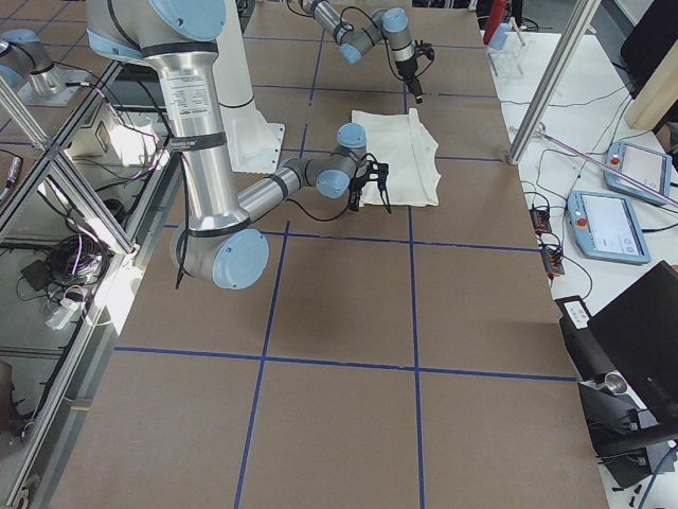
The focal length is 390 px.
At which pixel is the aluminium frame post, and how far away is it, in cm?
(581, 17), 101.3 cm
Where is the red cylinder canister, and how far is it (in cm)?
(496, 15), 200.6 cm
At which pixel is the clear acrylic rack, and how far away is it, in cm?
(509, 62), 197.5 cm
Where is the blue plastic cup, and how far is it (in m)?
(497, 41), 1.969 m
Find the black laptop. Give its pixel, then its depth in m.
(636, 336), 0.878 m
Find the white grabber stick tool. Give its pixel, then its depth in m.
(540, 129), 1.666 m
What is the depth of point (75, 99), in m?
1.684
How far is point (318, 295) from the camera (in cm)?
112.3
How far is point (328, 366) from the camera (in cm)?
100.5
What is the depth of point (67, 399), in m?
1.746
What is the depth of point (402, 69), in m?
1.394
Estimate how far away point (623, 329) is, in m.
0.912
